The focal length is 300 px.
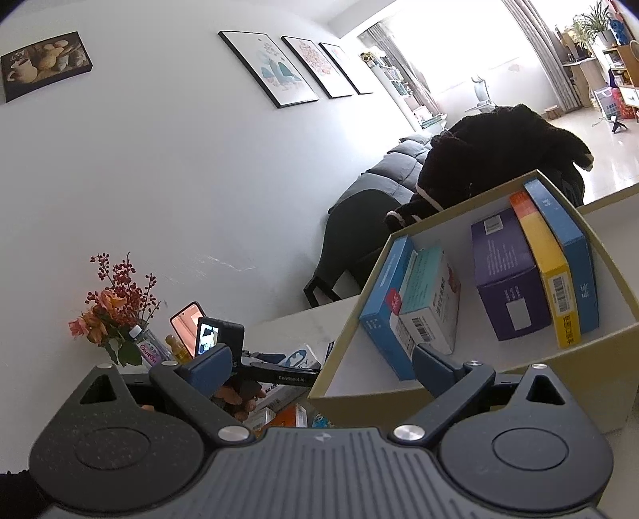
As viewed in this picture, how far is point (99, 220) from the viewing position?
2.306ft

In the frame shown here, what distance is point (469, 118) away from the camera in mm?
822

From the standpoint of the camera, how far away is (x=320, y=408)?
0.222 m

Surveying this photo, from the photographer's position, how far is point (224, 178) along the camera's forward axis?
1.102m

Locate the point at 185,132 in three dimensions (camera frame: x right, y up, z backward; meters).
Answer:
(-0.547, 0.576, -1.007)

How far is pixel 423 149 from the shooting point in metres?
2.472

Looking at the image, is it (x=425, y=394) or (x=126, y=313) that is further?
(x=126, y=313)

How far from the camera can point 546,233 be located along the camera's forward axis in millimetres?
219

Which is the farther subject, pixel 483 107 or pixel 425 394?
pixel 483 107

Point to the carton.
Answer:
[479, 381]

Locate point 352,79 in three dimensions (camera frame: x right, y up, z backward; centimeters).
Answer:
(30.0, 193.1, -245.4)

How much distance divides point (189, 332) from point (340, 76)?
103.36 inches

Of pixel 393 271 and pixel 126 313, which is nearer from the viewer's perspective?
pixel 393 271

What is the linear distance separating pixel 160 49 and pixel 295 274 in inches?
52.00

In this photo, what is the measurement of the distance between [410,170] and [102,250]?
1947 mm

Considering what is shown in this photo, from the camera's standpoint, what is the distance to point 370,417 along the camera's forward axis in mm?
200

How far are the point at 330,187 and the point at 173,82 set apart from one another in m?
1.006

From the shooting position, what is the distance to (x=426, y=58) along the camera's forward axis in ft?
10.665
